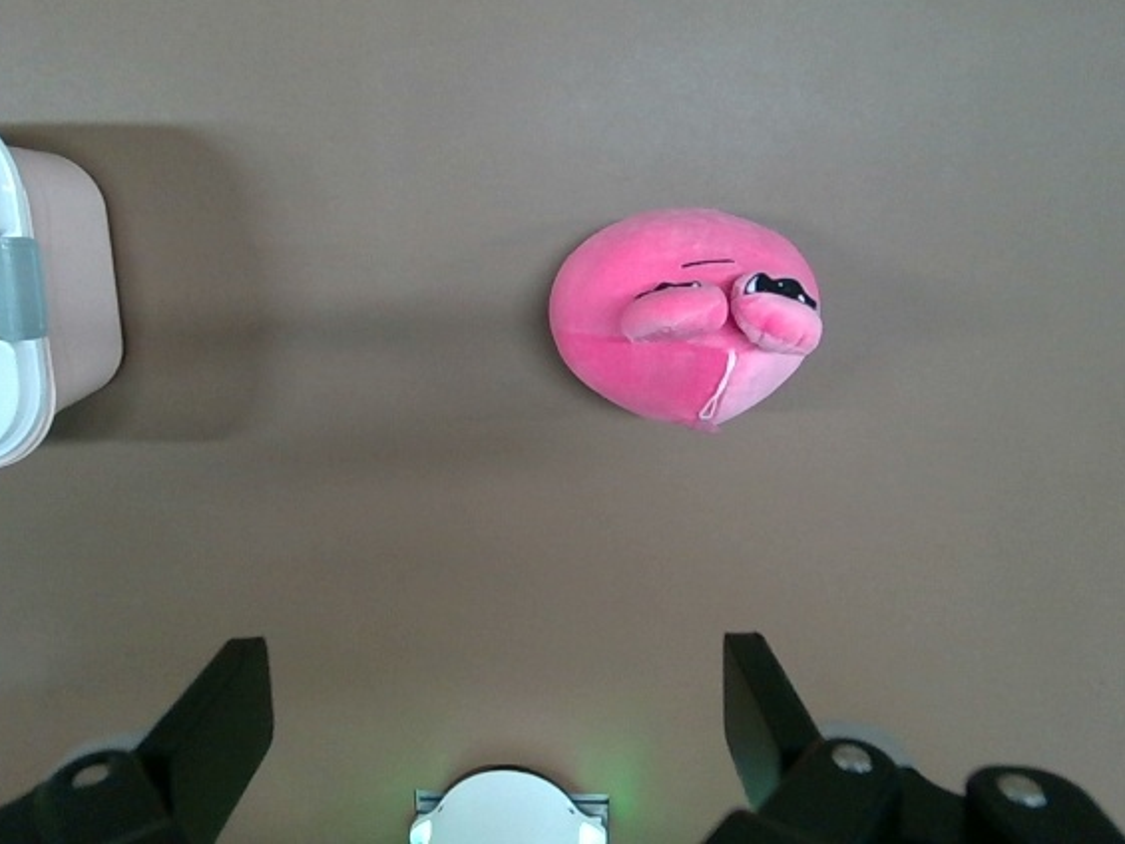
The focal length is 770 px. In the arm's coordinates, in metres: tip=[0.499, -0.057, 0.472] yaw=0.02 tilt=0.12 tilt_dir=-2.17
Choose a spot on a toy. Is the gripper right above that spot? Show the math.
Toy: at (683, 311)
Where the gripper would land: (566, 336)
Gap right in the picture ≈ 0.070 m
Gap up in the picture ≈ 0.032 m
Picture right, in the arm's axes = (cos(yaw), sin(yaw)) = (cos(0.02), sin(0.02)) = (1.000, 0.020)
Picture up, in the arm's axes = (-sin(yaw), cos(yaw)) = (-0.020, 1.000)
Move = gap right · picture right + gap up · picture up = 0.070 · (1.000, 0.020) + 0.032 · (-0.020, 1.000) = (0.069, 0.033) m
Target = tip + move = (0.499, -0.057) + (0.069, 0.033) = (0.568, -0.024) m
Distance to move = √(0.069² + 0.033²) = 0.076 m
Lined up (within 0.02 m)? 0.076 ≥ 0.02, so no
